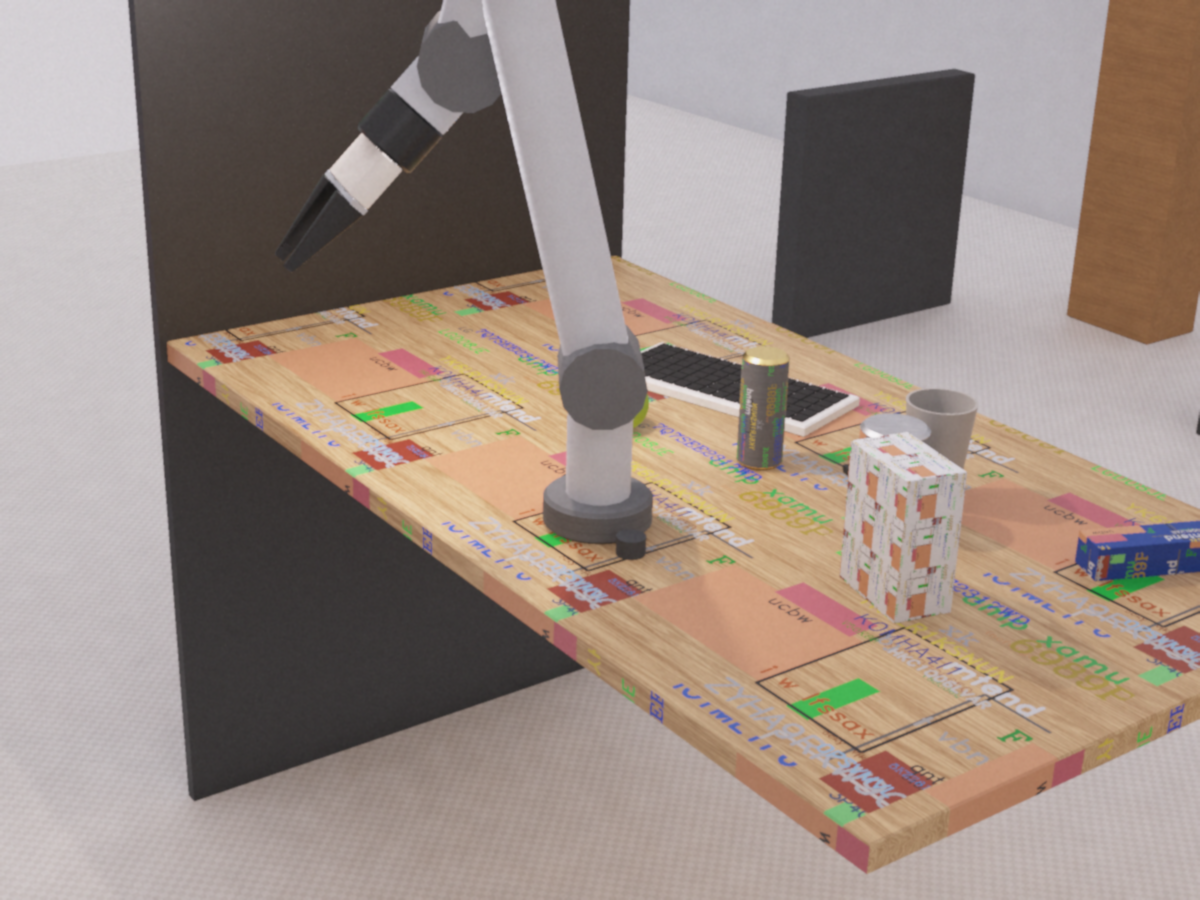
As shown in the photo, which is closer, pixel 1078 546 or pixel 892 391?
pixel 1078 546

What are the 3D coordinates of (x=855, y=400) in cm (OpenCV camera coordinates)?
(31.5, -6.1, 223.2)

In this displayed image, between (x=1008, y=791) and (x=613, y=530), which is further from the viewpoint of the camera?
(x=613, y=530)

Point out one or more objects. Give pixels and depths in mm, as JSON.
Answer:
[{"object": "keyboard", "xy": [723, 385], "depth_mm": 2252}, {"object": "cap", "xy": [630, 544], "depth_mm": 1834}]

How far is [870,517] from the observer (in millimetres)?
1745

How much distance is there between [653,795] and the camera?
8.923ft

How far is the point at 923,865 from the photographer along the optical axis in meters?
2.577

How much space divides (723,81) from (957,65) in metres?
1.149

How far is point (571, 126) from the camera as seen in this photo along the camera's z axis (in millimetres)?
1728

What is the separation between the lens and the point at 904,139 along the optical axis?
456.9 centimetres

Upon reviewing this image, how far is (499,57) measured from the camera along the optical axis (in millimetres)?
1704

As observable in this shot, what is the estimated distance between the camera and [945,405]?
1993mm

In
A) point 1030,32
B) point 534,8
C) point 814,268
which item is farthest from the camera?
point 1030,32

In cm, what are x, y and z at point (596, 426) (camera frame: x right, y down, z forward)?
(-0.4, -2.4, 182.7)

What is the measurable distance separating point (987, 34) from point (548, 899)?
3966mm

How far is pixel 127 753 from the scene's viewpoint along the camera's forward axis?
9.144 feet

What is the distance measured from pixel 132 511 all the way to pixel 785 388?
1928 millimetres

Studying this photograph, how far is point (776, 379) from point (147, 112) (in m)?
0.878
